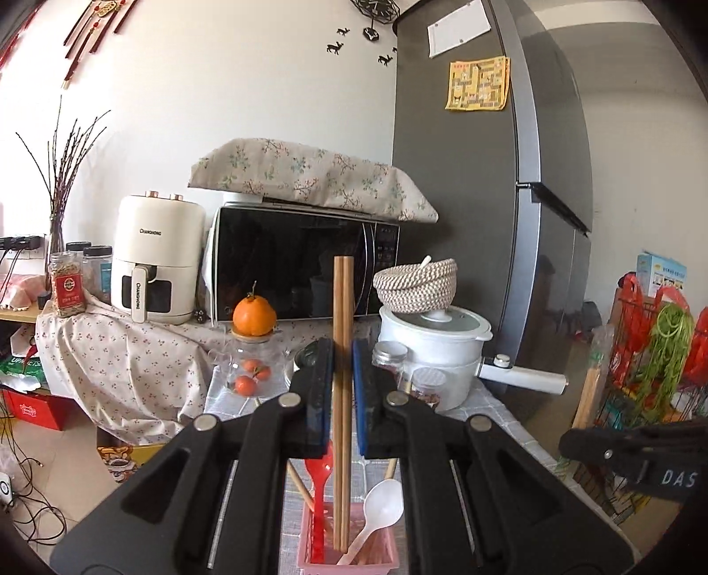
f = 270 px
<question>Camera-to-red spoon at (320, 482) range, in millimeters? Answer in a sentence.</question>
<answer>In camera coordinates, the red spoon at (320, 482) has a depth of 178 mm.</answer>
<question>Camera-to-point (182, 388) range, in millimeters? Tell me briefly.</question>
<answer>In camera coordinates, point (182, 388) has a depth of 502 mm.</answer>
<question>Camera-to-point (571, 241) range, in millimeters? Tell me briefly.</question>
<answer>In camera coordinates, point (571, 241) has a depth of 675 mm.</answer>
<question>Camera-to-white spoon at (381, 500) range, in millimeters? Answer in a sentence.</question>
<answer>In camera coordinates, the white spoon at (381, 500) has a depth of 164 mm.</answer>
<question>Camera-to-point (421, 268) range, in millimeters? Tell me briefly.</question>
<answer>In camera coordinates, point (421, 268) has a depth of 475 mm.</answer>
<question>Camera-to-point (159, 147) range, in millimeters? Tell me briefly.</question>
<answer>In camera coordinates, point (159, 147) has a depth of 632 mm.</answer>
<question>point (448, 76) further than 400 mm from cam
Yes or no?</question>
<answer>yes</answer>
